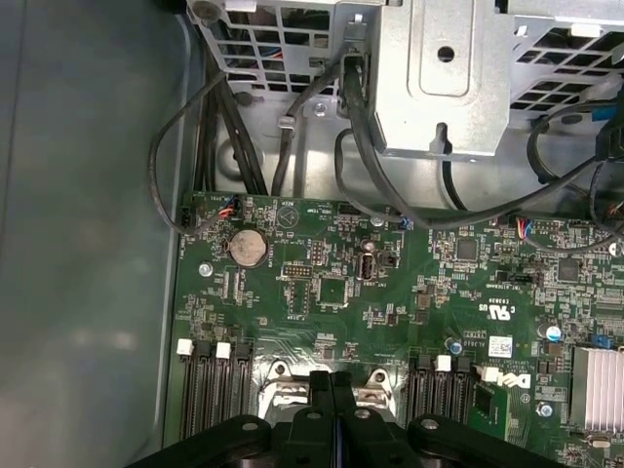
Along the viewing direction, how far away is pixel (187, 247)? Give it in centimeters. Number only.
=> 21.9
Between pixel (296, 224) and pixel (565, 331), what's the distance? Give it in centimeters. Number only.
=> 16.3
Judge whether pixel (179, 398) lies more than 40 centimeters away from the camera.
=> no
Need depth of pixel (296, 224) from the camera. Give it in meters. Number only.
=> 0.219
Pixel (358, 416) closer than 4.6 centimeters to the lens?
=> no
